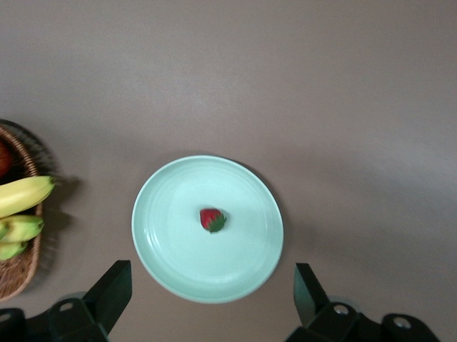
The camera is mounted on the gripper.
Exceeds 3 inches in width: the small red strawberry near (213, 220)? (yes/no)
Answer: No
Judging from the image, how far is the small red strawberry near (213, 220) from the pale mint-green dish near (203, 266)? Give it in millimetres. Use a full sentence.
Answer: The Euclidean distance from the small red strawberry near (213, 220) to the pale mint-green dish near (203, 266) measures 84 millimetres.
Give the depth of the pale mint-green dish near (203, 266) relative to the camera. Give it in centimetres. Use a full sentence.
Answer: The distance between the lens and the pale mint-green dish near (203, 266) is 38.4 centimetres.
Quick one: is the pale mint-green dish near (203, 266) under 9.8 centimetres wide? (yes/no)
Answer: No
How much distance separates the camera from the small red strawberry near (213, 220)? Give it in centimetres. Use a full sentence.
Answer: The z-distance from the camera to the small red strawberry near (213, 220) is 34.2 centimetres.
